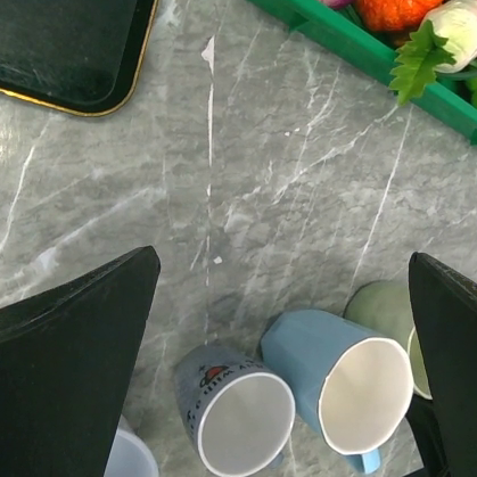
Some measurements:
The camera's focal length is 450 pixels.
hand lateral shift for the green crate @ <312, 24> (cm; use signs: + is right): 1.3
gripper advance to level with the green crate @ <312, 24> (cm): 25.4
the black tray @ <39, 10> approach depth from the jaw tips (cm): 19.1
the black tray @ <39, 10> left-right relation to gripper: left
